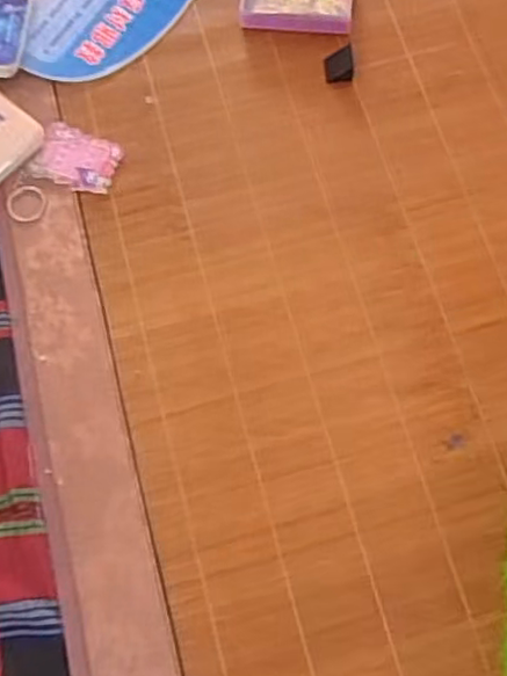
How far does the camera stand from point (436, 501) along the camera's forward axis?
51.3 cm

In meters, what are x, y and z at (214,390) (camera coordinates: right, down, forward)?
(-0.028, 0.036, 0.534)

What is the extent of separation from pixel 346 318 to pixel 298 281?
47mm

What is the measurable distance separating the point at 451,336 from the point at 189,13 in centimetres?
36.2

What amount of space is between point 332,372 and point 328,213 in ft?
0.42

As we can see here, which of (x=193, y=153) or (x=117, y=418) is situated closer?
(x=117, y=418)

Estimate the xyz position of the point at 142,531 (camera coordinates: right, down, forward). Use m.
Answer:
(-0.075, 0.130, 0.517)

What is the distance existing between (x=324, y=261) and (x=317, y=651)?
0.27m

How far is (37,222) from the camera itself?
572 millimetres

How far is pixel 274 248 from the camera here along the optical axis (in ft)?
1.85

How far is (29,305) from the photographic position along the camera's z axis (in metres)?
0.56

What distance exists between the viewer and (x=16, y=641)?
0.50m

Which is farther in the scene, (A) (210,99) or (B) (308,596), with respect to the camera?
(A) (210,99)

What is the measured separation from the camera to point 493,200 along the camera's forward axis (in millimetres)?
560

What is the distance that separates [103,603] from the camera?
506 mm

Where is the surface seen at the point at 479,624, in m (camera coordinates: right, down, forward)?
(0.150, 0.187, 0.495)

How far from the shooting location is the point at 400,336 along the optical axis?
0.54m

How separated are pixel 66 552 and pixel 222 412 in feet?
0.45

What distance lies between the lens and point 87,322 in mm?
554

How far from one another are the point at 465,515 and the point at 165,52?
1.451ft
